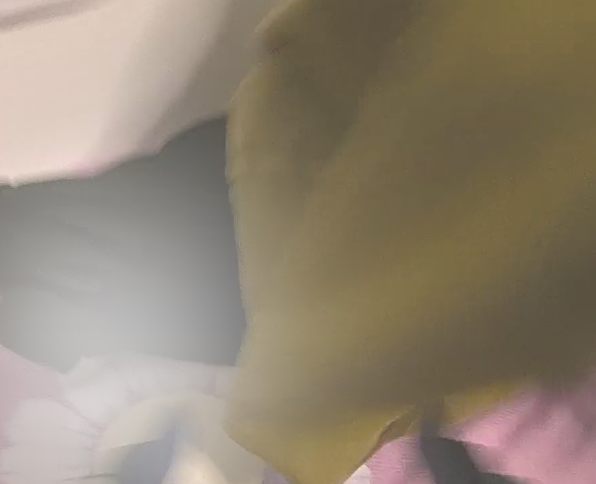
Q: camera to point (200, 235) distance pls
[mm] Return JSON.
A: {"answer_mm": 154}
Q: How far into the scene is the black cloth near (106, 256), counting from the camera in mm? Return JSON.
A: {"answer_mm": 144}
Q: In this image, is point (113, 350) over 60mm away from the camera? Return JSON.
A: {"answer": true}
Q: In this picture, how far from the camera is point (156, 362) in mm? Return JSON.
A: {"answer_mm": 145}
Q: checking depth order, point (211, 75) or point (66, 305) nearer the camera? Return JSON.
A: {"answer": "point (66, 305)"}
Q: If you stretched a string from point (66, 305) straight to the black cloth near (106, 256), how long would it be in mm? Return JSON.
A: {"answer_mm": 25}
